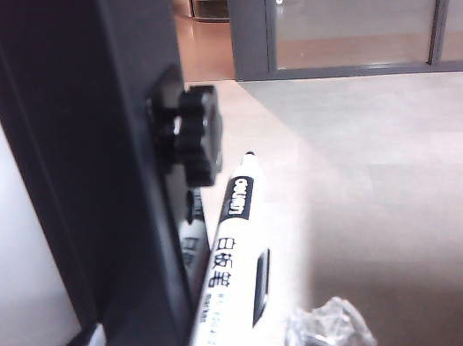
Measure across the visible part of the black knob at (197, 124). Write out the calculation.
Physical span: about 2.2 cm
Endpoints: (197, 86), (197, 186)
Apparent span = 186 - 86 = 100 px
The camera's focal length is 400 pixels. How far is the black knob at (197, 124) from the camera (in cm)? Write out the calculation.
Distance from the camera = focal length * physical span / apparent span = 400 * 2.2 / 100 = 8.8 cm
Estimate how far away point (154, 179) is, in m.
0.08
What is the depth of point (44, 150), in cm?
7.9
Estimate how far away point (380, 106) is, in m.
2.14
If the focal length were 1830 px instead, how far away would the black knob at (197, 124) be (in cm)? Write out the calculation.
Distance from the camera = focal length * physical span / apparent span = 1830 * 2.2 / 100 = 40.3 cm
